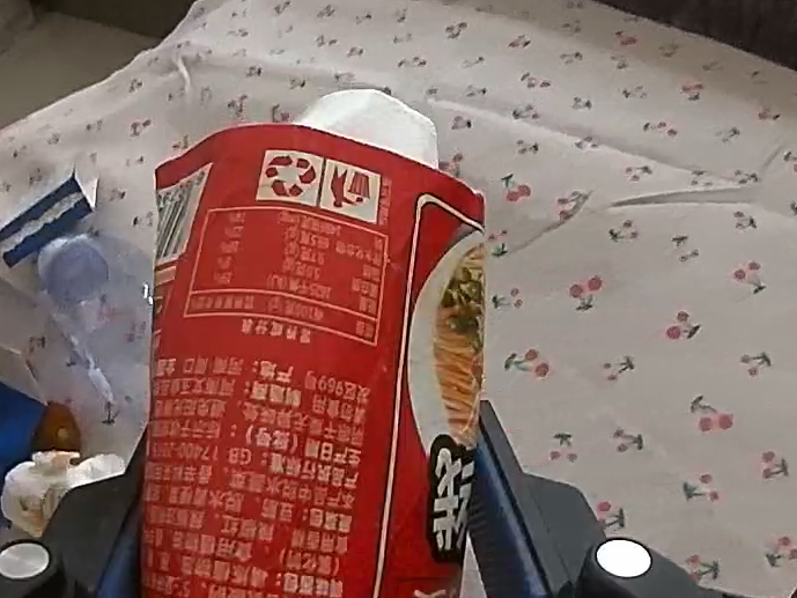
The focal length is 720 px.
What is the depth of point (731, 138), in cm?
32.0
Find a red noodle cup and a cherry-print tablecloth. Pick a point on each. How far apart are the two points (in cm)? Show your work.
Red noodle cup: pixel (315, 421), depth: about 8.2 cm
Cherry-print tablecloth: pixel (662, 294), depth: about 27.5 cm
Offset across the image: about 14.3 cm
Depth offset = 27.5 - 8.2 = 19.3 cm
Distance = sqrt(offset across the image^2 + depth offset^2) = sqrt(14.3^2 + 19.3^2) = 24.0 cm
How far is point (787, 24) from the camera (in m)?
0.362
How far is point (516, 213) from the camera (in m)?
0.322
